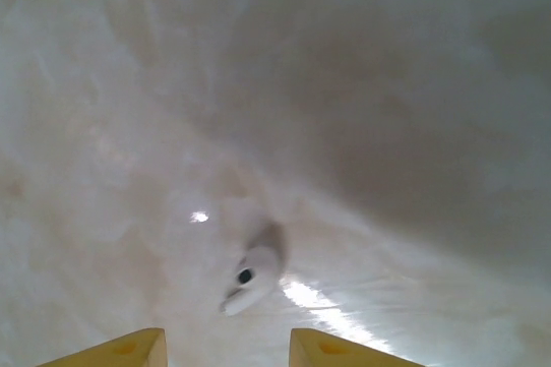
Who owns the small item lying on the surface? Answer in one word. Unknown
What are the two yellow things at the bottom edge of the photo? They look like the fingers of the gripper.
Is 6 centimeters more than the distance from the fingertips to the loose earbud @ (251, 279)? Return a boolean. true
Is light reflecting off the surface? Yes, there are bright reflections on the shiny surface.
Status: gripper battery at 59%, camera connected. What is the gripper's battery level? 59%
